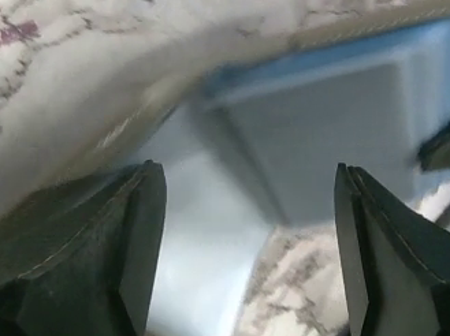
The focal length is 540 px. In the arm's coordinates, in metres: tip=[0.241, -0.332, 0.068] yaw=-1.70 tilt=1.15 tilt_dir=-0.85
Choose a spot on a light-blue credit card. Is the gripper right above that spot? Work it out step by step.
Light-blue credit card: pixel (343, 111)
Where the gripper would land: (193, 169)
Offset right in the picture ≈ 0.018 m
Offset up in the picture ≈ 0.018 m
Picture right, in the arm's axes = (cos(yaw), sin(yaw)) = (cos(-1.70), sin(-1.70)) = (-0.129, -0.992)
Picture up, in the arm's axes = (-sin(yaw), cos(yaw)) = (0.992, -0.129)
Move = offset right · picture right + offset up · picture up = 0.018 · (-0.129, -0.992) + 0.018 · (0.992, -0.129) = (0.016, -0.020) m
New position = tip + move = (0.241, -0.332) + (0.016, -0.020) = (0.257, -0.352) m
Distance to move = √(0.016² + (-0.020)²) = 0.026 m
Lined up (within 0.02 m)? 0.026 ≥ 0.02, so no
